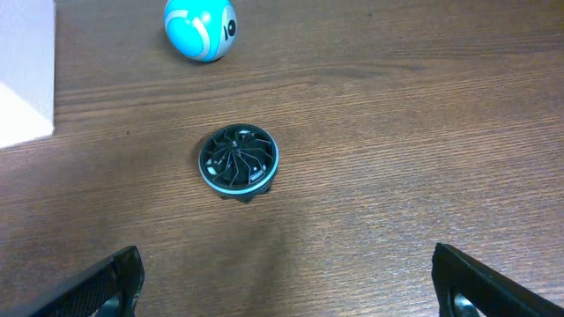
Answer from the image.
### To approach the blue ball from its side facing away from the gripper, should you come in from the left or right, in the camera's view?
Left.

### From the camera's view, to which side is the gripper displaced from the blue ball, right or left?
Right.

